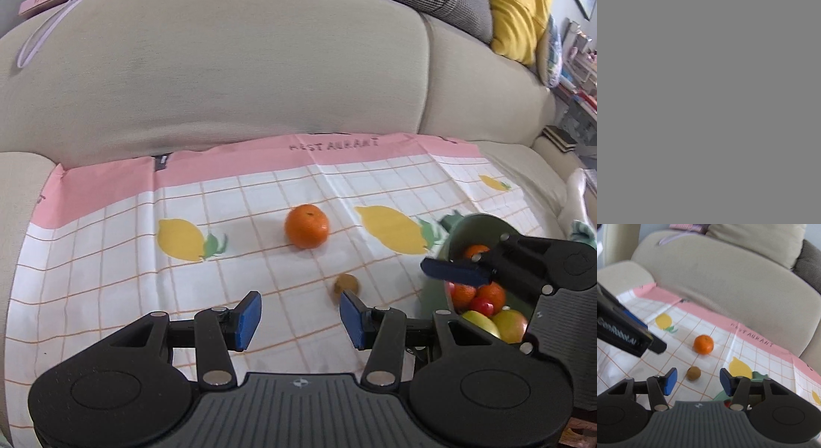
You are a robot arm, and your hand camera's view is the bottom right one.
The spot at pixel (740, 284) vs the small brown kiwi at (693, 373), which is nearer the lens?
(a) the small brown kiwi at (693, 373)
(b) the spot at pixel (740, 284)
(a)
Which is at a greater distance from the camera, the spot at pixel (682, 263) or the spot at pixel (629, 369)?
(a) the spot at pixel (629, 369)
(b) the spot at pixel (682, 263)
(b)
Guess how far the spot at pixel (713, 386) is from the lens.
(a) 245 mm
(b) 521 mm
(a)
How far is the small brown kiwi at (693, 373) to the spot at pixel (682, 263)?
(a) 447 mm
(b) 256 mm
(a)
